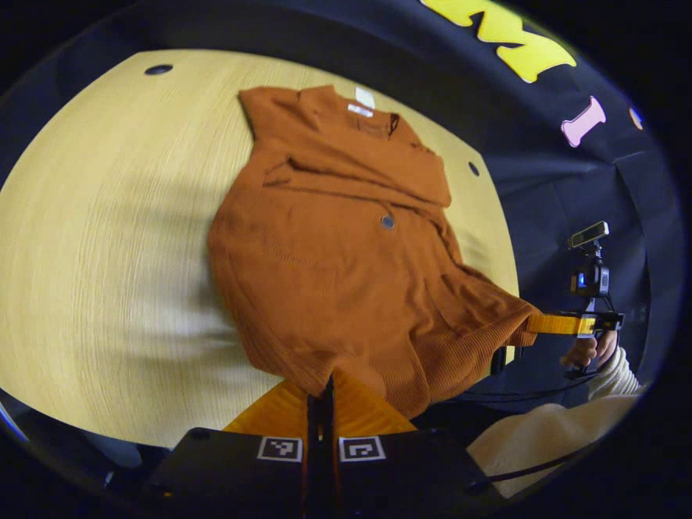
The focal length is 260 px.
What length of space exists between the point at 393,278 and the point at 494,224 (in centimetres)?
49.0

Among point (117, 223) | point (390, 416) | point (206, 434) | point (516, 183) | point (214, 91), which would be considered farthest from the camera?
point (516, 183)

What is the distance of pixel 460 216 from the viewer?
51.1cm

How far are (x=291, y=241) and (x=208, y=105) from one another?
0.908 ft

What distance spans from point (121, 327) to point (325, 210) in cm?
27.7

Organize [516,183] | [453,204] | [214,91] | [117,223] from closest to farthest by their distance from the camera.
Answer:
[117,223]
[214,91]
[453,204]
[516,183]

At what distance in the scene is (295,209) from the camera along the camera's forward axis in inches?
10.99

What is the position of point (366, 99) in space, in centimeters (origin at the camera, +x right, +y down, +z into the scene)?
(5.5, -40.5, 45.1)

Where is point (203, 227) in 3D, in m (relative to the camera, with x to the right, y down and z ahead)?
(-0.148, -0.040, 0.230)

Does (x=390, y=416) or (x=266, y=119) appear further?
(x=266, y=119)

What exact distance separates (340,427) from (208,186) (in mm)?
282

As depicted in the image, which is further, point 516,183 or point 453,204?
point 516,183

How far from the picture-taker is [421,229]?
38.6cm

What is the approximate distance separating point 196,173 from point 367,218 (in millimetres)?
228

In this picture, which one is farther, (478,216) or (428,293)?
(478,216)

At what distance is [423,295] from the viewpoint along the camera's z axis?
13.64 inches

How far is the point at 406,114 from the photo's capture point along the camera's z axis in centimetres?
51.8

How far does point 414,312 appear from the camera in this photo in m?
0.33

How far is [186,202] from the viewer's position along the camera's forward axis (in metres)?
0.23

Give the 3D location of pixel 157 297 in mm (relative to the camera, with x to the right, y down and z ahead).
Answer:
(-181, 40, 188)

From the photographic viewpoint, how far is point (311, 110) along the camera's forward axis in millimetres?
317

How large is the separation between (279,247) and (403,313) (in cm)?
18.5

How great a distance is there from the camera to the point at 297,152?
0.30m
